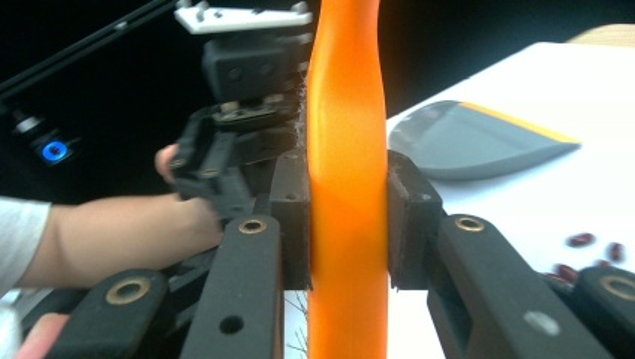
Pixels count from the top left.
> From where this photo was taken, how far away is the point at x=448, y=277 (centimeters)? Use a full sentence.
The point at x=448, y=277 lies at roughly 7.2 cm from the camera.
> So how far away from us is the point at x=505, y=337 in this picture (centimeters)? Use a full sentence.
The depth of the point at x=505, y=337 is 4.6 cm.
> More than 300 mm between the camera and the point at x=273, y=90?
No.
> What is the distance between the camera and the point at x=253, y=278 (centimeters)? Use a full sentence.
In camera coordinates, the point at x=253, y=278 has a depth of 5.6 cm.
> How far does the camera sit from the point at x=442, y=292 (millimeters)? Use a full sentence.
The point at x=442, y=292 appears at a camera distance of 72 mm.
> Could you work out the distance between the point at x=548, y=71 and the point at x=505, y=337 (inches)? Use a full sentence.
The distance separating the point at x=548, y=71 and the point at x=505, y=337 is roughly 19.8 in.
